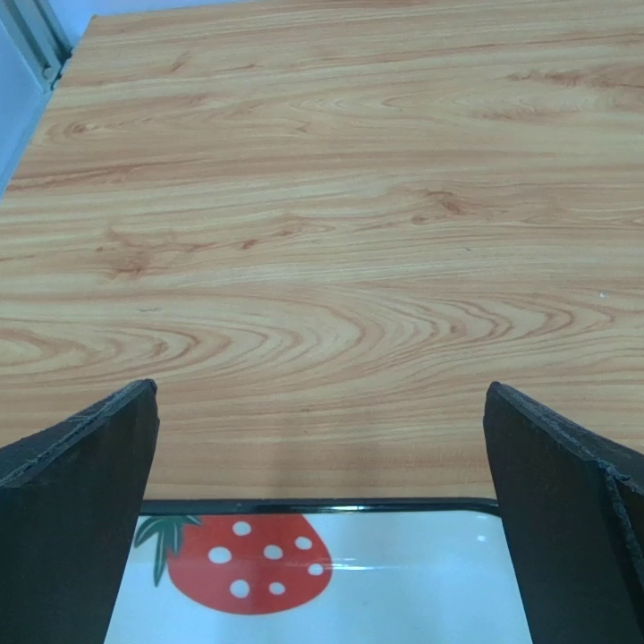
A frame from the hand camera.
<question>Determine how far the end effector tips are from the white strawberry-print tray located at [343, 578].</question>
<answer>108 mm.</answer>
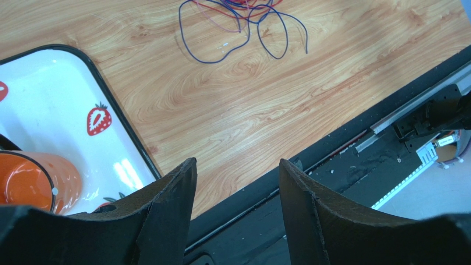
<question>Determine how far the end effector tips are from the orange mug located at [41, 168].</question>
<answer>198 mm.</answer>
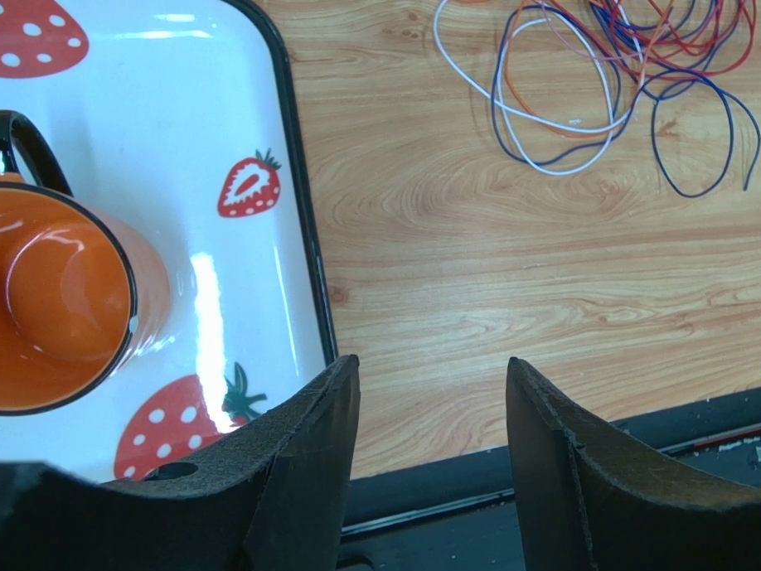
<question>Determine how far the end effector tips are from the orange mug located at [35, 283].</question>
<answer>240 mm.</answer>
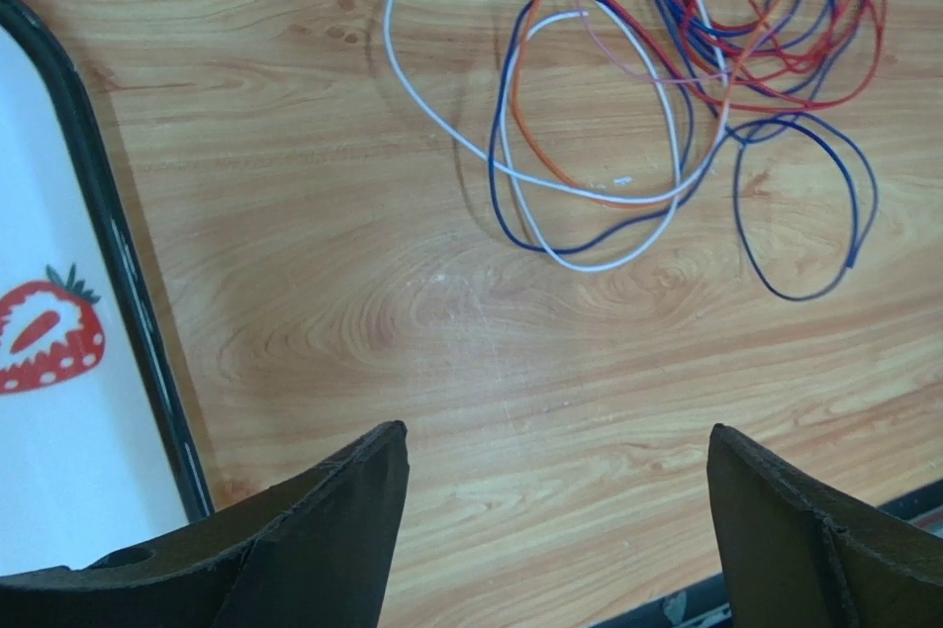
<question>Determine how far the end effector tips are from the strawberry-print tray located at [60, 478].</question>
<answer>170 mm.</answer>
